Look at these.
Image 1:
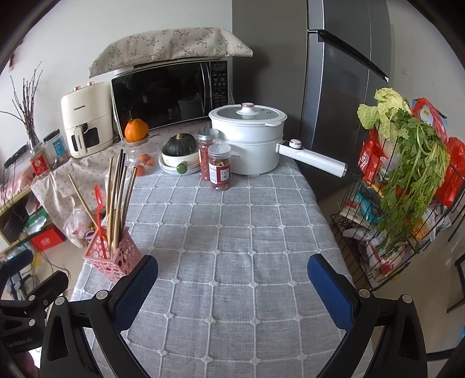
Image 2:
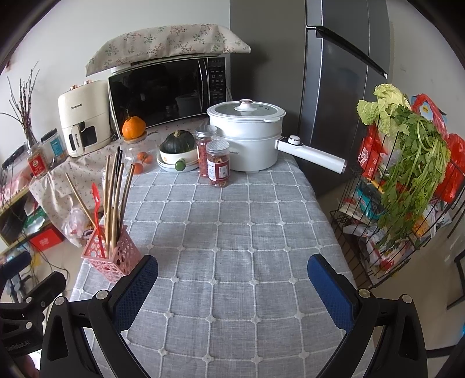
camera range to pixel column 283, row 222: 39.5 cm.
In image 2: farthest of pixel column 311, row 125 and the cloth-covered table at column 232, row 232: Pixel column 311, row 125.
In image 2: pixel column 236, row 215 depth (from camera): 41.4 cm.
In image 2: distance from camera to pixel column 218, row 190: 47.9 cm.
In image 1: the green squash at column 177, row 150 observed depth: 51.0 cm.
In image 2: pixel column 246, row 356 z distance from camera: 19.4 cm.
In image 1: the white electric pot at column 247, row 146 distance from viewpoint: 45.7 cm.
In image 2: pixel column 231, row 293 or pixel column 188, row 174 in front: Pixel column 231, row 293.
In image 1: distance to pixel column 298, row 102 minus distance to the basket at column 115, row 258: 33.1 cm.
